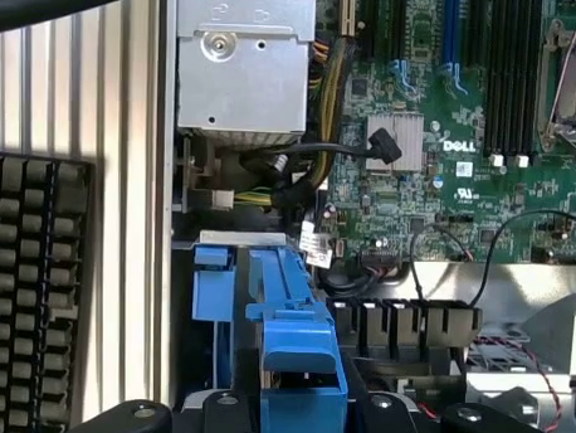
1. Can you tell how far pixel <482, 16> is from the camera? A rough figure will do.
approximately 399 mm
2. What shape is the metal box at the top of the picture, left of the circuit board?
It is rectangular, like a box.
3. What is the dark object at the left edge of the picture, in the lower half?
A black keyboard
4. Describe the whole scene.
The camera looks down into an open computer case with a green circuit board at the upper right and a silver metal box at the top. Blue plastic brackets sit near the bottom centre, with cables running between the parts. A keyboard lies to the left of the case, and dark gripper parts show along the bottom edge.
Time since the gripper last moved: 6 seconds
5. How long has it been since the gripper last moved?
6 seconds
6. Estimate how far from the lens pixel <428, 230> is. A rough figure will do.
approximately 412 mm
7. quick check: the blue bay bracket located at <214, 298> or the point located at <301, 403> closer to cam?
the point located at <301, 403>
